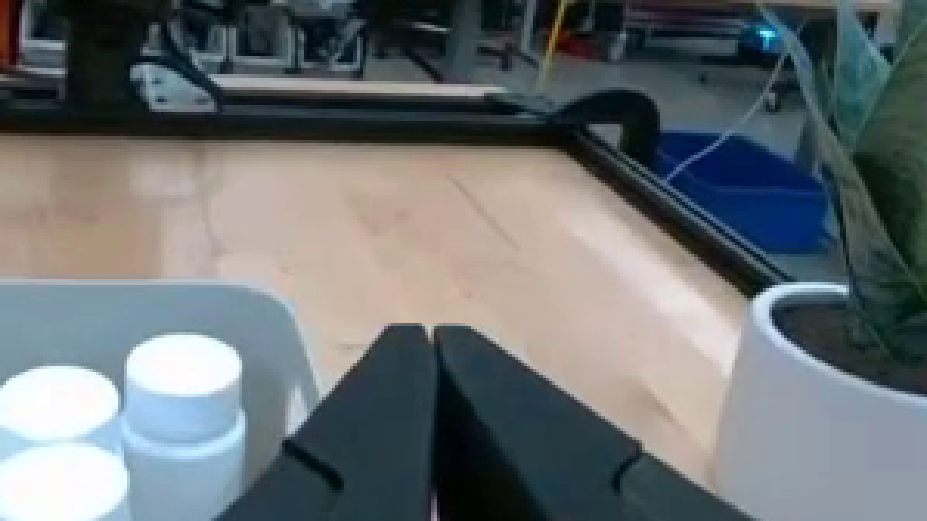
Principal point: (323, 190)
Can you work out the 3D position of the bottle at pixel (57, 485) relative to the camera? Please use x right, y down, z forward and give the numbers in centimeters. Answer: (-6.8, 7.4, 24.9)
